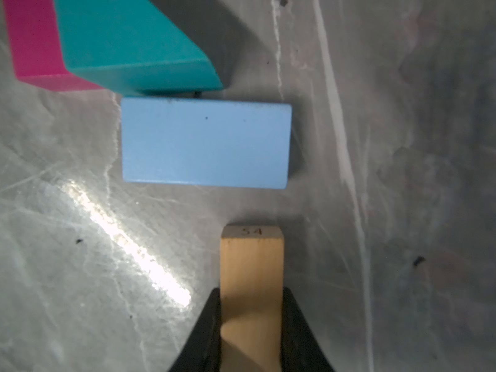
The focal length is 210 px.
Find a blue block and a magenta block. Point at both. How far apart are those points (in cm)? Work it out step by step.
Blue block: at (189, 141), depth: about 7.5 cm
Magenta block: at (32, 25), depth: about 6.9 cm
Offset in the image plane: about 6.2 cm
Depth offset = 7.5 - 6.9 = 0.6 cm
Total distance = sqrt(offset in the image plane^2 + depth offset^2) = sqrt(6.2^2 + 0.6^2) = 6.2 cm
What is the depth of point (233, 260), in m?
0.077
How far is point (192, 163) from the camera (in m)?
0.076
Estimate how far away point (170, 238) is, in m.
0.094
